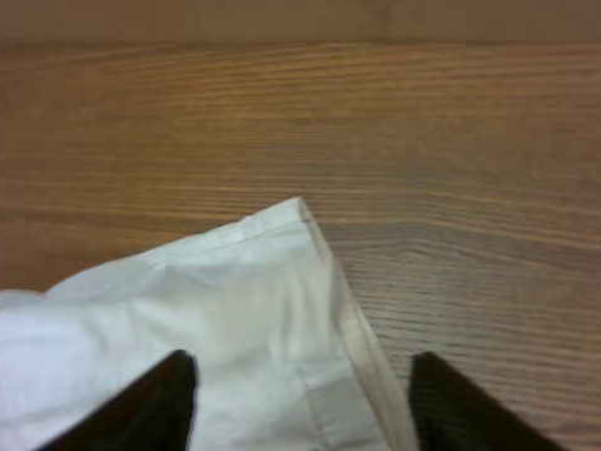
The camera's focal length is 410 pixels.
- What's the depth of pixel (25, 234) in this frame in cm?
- ~29.1 centimeters
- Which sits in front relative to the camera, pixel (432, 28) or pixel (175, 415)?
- Pixel (175, 415)
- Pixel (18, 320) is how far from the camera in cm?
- ~26.5 centimeters
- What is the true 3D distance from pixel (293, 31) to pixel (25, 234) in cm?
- ~25.2 centimeters
